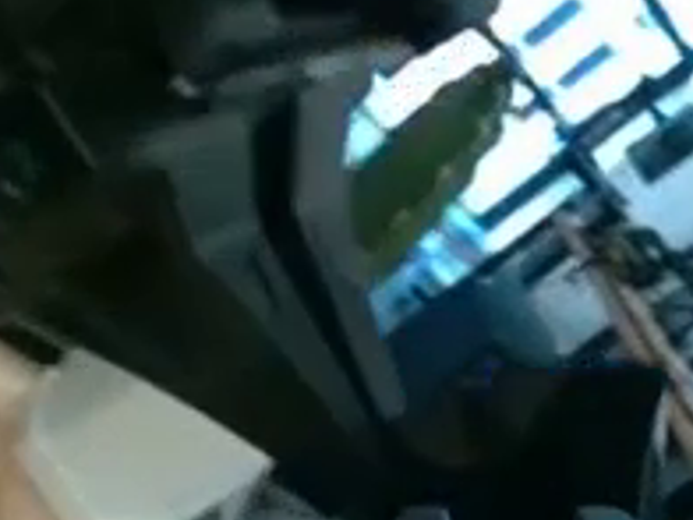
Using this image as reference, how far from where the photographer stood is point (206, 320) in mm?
203

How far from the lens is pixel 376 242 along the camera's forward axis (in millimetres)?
667

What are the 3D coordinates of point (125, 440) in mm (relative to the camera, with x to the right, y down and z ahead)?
(-127, 106, 671)

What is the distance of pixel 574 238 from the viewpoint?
15.493ft

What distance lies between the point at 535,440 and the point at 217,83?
0.08m

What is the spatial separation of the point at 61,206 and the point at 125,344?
0.04 metres

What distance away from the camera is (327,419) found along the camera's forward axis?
0.663ft

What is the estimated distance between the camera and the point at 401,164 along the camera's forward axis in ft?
2.18

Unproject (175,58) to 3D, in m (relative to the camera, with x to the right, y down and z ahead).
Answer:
(-0.028, -0.033, 0.195)

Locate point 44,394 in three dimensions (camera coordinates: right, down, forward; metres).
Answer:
(-0.185, 0.084, 0.718)

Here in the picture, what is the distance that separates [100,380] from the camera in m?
0.68

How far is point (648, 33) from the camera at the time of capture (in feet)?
16.84

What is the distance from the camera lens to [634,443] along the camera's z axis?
7.61 inches

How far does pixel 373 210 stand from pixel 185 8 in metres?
0.47

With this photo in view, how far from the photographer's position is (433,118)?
0.66m
